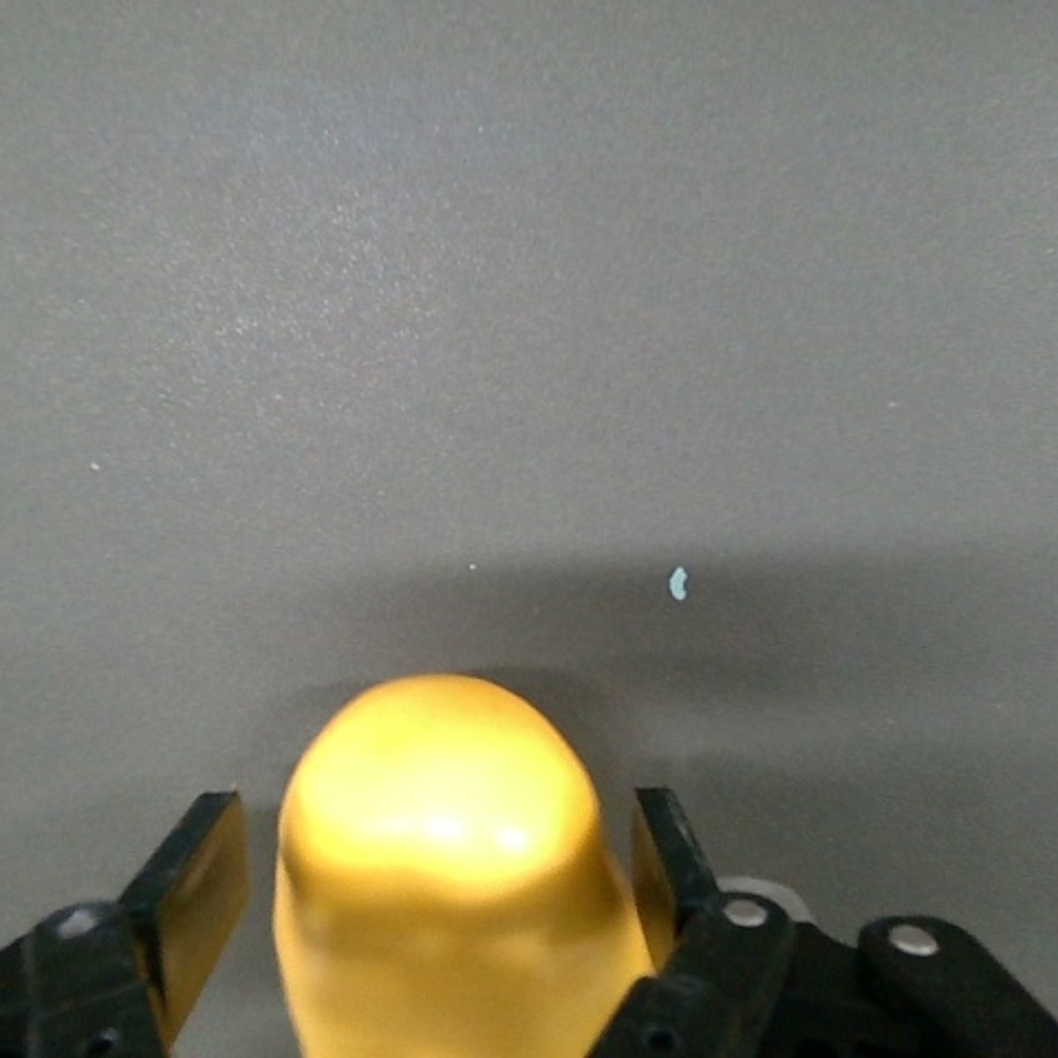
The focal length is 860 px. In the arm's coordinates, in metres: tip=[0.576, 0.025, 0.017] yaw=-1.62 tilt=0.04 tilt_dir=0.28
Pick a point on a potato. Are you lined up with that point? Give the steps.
Potato: pixel (446, 838)
Going straight down, the gripper lands at: (440, 861)
Error right in the picture ≈ 0.005 m
Error up in the picture ≈ 0.020 m
Picture right, in the arm's axes = (cos(yaw), sin(yaw)) = (cos(-1.62), sin(-1.62)) = (-0.049, -0.999)
Picture up, in the arm's axes = (-sin(yaw), cos(yaw)) = (0.999, -0.049)
Move = error right × picture right + error up × picture up = 0.005 × (-0.049, -0.999) + 0.020 × (0.999, -0.049) = (0.020, -0.006) m
New position = tip + move = (0.576, 0.025) + (0.020, -0.006) = (0.596, 0.019) m
Length of the move = √(0.020² + (-0.006)²) = 0.021 m
Lined up (within 0.02 m)? 0.021 ≥ 0.02, so no
